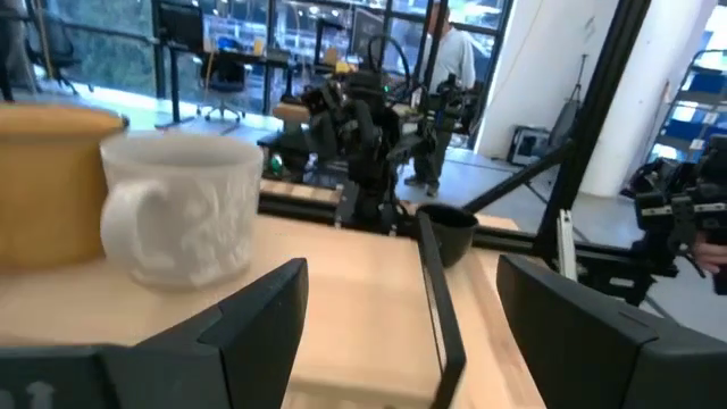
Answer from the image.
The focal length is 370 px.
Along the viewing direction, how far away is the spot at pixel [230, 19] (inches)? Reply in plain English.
Along the camera's viewing axis, the spot at pixel [230, 19] is 137.0 in out.

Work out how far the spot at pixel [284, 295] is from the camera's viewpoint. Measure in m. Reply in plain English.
Along the camera's viewing axis, the spot at pixel [284, 295] is 0.084 m out.

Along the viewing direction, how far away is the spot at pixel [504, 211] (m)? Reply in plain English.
Relative to the camera, the spot at pixel [504, 211] sits at a depth of 2.889 m.

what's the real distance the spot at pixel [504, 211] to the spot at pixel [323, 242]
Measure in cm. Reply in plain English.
Measured in 3D, the distance from the spot at pixel [504, 211] to the spot at pixel [323, 242] is 277.5 cm.

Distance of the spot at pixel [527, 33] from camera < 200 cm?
No

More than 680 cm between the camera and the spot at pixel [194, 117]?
No

